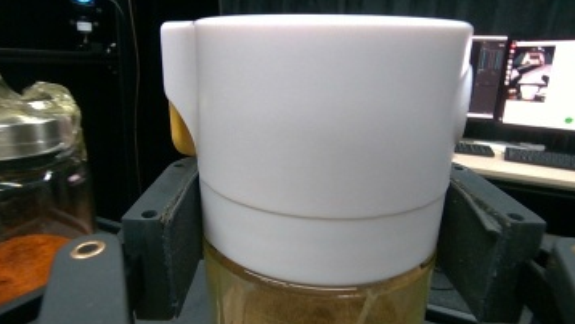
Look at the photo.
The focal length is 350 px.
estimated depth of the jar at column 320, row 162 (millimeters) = 61
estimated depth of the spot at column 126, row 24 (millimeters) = 1176
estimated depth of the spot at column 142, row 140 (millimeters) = 1306
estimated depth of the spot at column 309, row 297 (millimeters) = 70
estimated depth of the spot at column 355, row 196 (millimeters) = 63
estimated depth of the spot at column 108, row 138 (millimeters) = 1283
